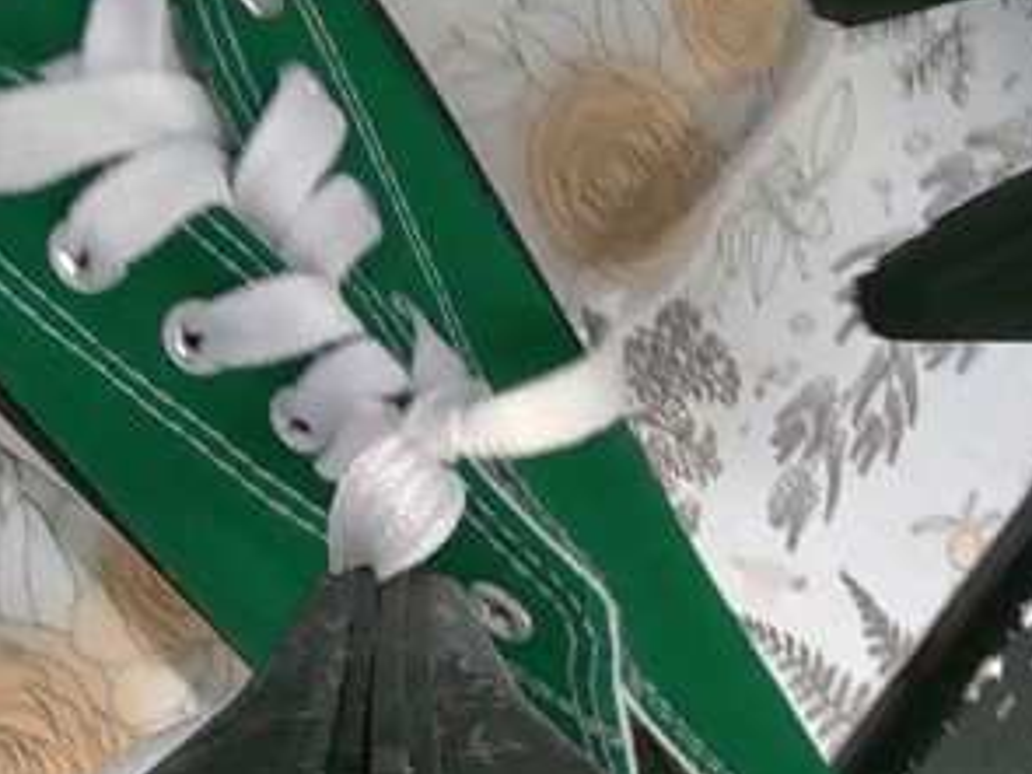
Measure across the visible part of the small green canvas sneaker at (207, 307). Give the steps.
Real span ≈ 8.1 cm
Opposite edges: (4, 446), (461, 134)
Span in pixels = √((461 - 4)² + (446 - 134)²) = 553 px
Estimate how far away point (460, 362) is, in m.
0.21
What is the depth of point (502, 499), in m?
0.18
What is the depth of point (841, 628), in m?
0.29
